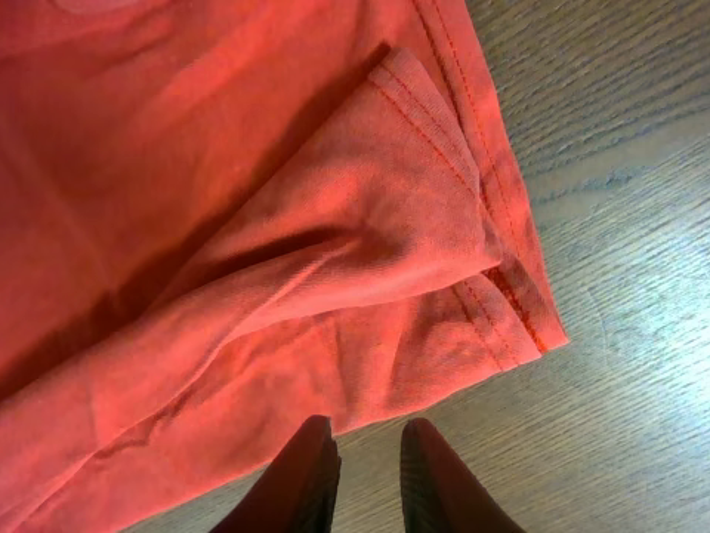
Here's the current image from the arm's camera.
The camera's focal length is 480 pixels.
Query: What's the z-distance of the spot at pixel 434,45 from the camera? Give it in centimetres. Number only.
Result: 16.2
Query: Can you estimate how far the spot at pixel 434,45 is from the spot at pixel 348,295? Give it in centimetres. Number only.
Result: 9.2
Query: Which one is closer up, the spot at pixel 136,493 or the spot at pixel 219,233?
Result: spot at pixel 219,233
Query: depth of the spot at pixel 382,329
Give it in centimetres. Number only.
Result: 18.6
